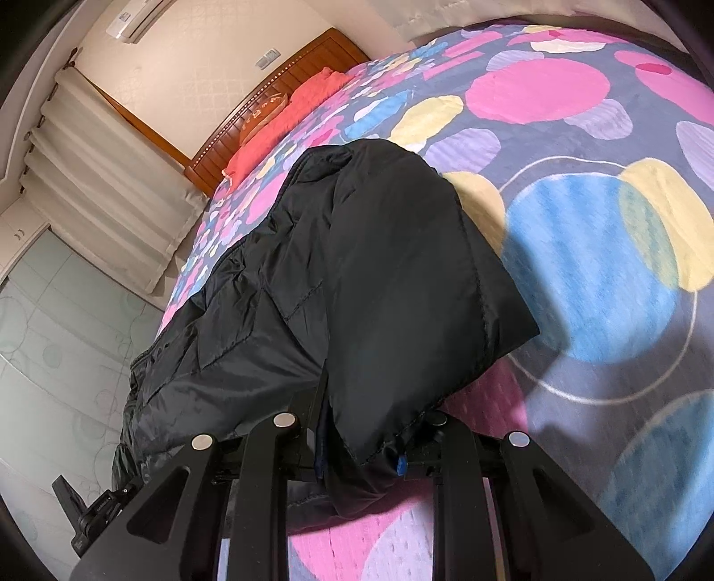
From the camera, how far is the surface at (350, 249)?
0.115 meters, roughly.
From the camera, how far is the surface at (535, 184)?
0.132 meters, roughly.
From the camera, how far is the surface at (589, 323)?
0.085 meters, roughly.
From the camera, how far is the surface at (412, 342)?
0.077 meters, roughly.
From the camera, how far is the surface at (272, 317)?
0.178 meters, roughly.
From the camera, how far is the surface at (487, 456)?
0.064 meters, roughly.
